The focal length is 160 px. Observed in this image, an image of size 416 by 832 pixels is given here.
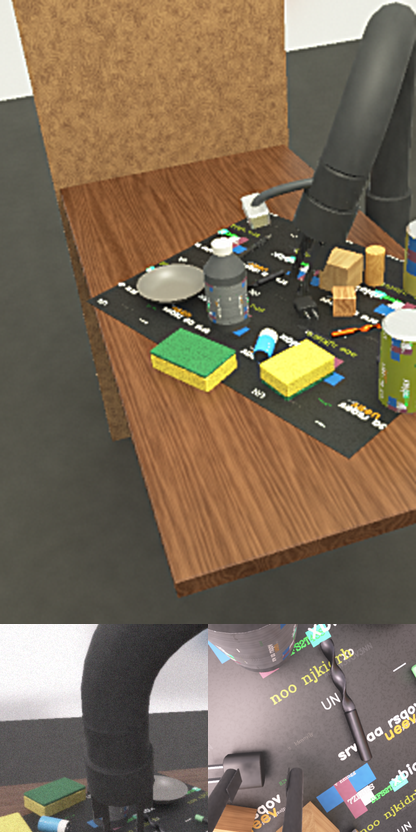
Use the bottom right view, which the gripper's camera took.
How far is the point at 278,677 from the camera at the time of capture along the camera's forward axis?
0.488ft

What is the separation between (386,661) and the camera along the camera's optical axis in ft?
0.534

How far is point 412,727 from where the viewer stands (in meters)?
0.178

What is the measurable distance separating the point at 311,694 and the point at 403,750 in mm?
122

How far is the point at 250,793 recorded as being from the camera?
0.527 ft

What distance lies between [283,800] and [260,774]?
0.154 ft

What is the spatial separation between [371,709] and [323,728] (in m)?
0.055

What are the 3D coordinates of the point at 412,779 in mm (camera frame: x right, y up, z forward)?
(118, -60, 188)

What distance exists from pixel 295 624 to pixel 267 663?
0.036 m

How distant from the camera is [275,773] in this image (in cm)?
16.2

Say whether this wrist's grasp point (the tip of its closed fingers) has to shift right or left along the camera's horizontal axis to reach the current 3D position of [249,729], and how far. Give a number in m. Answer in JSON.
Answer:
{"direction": "left", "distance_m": 0.024}

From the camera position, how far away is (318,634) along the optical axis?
14.9 centimetres

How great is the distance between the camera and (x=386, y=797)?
186 millimetres

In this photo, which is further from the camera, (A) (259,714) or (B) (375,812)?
(B) (375,812)

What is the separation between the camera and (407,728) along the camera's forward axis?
178 millimetres

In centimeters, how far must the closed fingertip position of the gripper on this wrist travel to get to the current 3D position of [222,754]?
5.9

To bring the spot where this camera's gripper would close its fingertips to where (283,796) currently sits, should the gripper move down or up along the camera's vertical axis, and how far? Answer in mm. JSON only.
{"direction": "down", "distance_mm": 36}

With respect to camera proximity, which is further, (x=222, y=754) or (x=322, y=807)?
(x=322, y=807)

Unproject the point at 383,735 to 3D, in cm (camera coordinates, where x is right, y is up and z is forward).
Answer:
(7.8, -0.8, 17.4)

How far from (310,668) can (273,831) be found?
172 mm

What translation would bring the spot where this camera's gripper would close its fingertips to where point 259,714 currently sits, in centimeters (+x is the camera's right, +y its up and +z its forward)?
(-1.4, 4.8, 3.0)

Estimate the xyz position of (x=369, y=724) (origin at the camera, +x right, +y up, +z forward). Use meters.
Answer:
(0.061, 0.004, 0.170)

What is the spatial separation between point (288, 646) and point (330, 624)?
2.49 inches

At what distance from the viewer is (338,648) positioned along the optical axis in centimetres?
15.4

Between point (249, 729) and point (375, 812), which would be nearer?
point (249, 729)
